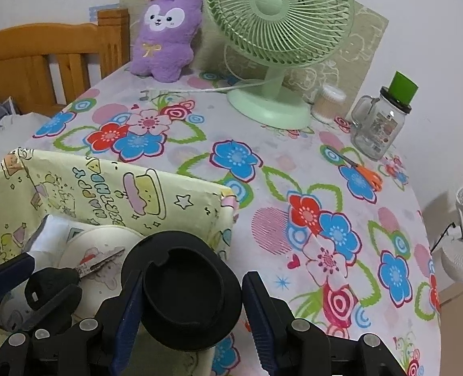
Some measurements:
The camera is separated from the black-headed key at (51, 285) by 0.11 m.
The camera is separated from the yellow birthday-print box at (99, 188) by 0.17 m.
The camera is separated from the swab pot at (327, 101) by 0.47 m.
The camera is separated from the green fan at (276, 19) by 0.27 m.
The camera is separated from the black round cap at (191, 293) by 0.11 m.
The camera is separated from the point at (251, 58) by 0.35 m.
